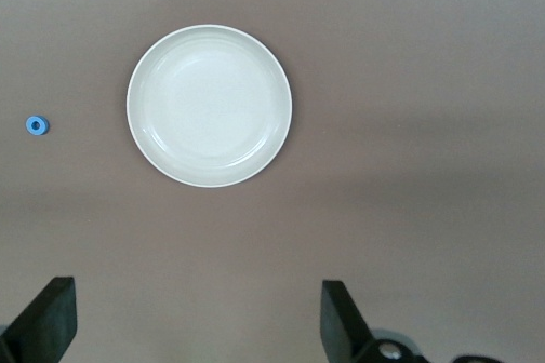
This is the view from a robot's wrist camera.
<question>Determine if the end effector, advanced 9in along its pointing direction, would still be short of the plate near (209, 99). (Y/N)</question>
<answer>Y.</answer>
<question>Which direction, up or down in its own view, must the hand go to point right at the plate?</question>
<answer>Up.</answer>
